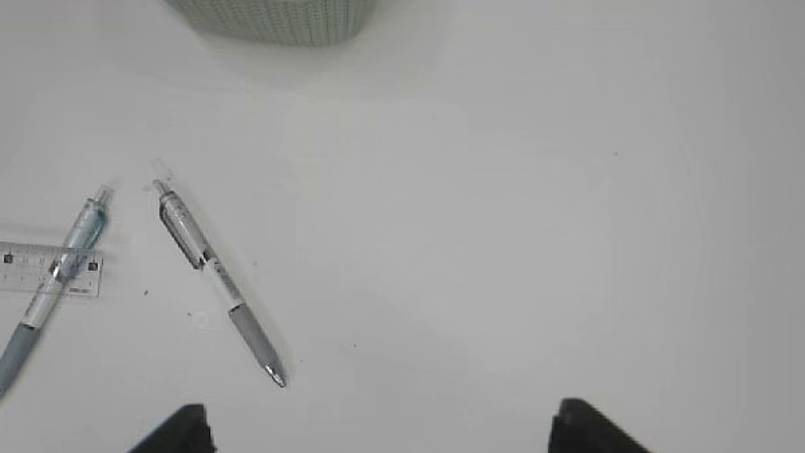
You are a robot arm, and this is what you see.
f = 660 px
Which way should I slide the crop box to centre the blue pen seen at <46, 296>, right or left?
A) right
B) left
B

Is the grey pen seen at <220, 283>'s pixel column index in the image lower than the blue pen seen at <46, 296>'s?
A) no
B) yes
A

If you cut the picture in two and binned the half with the grey pen seen at <220, 283>, which half, right or left, did you bin?
A) right
B) left
B

